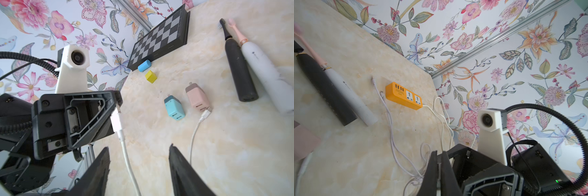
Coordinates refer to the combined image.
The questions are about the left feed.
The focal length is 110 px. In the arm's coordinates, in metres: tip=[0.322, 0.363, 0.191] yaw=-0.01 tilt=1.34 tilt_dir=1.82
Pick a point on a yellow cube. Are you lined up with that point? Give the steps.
Yellow cube: pixel (151, 76)
Going straight down, the gripper lands at: (225, 180)
Offset right in the picture ≈ -0.102 m
Offset up in the picture ≈ 0.292 m
Picture right, in the arm's axes = (cos(yaw), sin(yaw)) = (cos(-0.01), sin(-0.01)) = (1.000, -0.010)
Picture up, in the arm's axes = (-sin(yaw), cos(yaw)) = (0.010, 1.000)
Move = offset right · picture right + offset up · picture up = -0.102 · (1.000, -0.010) + 0.292 · (0.010, 1.000) = (-0.099, 0.293) m
Target = tip + move = (0.322, 0.363) + (-0.099, 0.293) = (0.223, 0.656) m
Length of the move = √((-0.099)² + 0.293²) = 0.309 m
Lined up (within 0.02 m)? 0.309 ≥ 0.02, so no
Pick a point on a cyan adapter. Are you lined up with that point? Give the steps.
Cyan adapter: pixel (174, 107)
Going straight down, the gripper lands at: (225, 180)
Offset right in the picture ≈ -0.034 m
Offset up in the picture ≈ 0.126 m
Picture right, in the arm's axes = (cos(yaw), sin(yaw)) = (cos(-0.01), sin(-0.01)) = (1.000, -0.010)
Picture up, in the arm's axes = (-sin(yaw), cos(yaw)) = (0.010, 1.000)
Move = offset right · picture right + offset up · picture up = -0.034 · (1.000, -0.010) + 0.126 · (0.010, 1.000) = (-0.033, 0.126) m
Target = tip + move = (0.322, 0.363) + (-0.033, 0.126) = (0.289, 0.489) m
Length of the move = √((-0.033)² + 0.126²) = 0.130 m
Lined up (within 0.02 m)? 0.130 ≥ 0.02, so no
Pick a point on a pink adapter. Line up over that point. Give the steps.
Pink adapter: pixel (197, 97)
Going straight down, the gripper lands at: (225, 180)
Offset right in the picture ≈ 0.020 m, after correcting for the viewing angle (in raw pixels, the point is left of the landing spot)
Offset up in the picture ≈ 0.120 m
Picture right, in the arm's axes = (cos(yaw), sin(yaw)) = (cos(-0.01), sin(-0.01)) = (1.000, -0.010)
Picture up, in the arm's axes = (-sin(yaw), cos(yaw)) = (0.010, 1.000)
Move = offset right · picture right + offset up · picture up = 0.020 · (1.000, -0.010) + 0.120 · (0.010, 1.000) = (0.021, 0.120) m
Target = tip + move = (0.322, 0.363) + (0.021, 0.120) = (0.343, 0.483) m
Length of the move = √(0.021² + 0.120²) = 0.122 m
Lined up before the move (within 0.02 m)? 0.122 ≥ 0.02, so no
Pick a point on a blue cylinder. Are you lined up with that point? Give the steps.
Blue cylinder: pixel (144, 65)
Going straight down, the gripper lands at: (225, 180)
Offset right in the picture ≈ -0.131 m
Offset up in the picture ≈ 0.382 m
Picture right, in the arm's axes = (cos(yaw), sin(yaw)) = (cos(-0.01), sin(-0.01)) = (1.000, -0.010)
Picture up, in the arm's axes = (-sin(yaw), cos(yaw)) = (0.010, 1.000)
Move = offset right · picture right + offset up · picture up = -0.131 · (1.000, -0.010) + 0.382 · (0.010, 1.000) = (-0.127, 0.383) m
Target = tip + move = (0.322, 0.363) + (-0.127, 0.383) = (0.195, 0.746) m
Length of the move = √((-0.127)² + 0.383²) = 0.404 m
Lined up (within 0.02 m)? 0.404 ≥ 0.02, so no
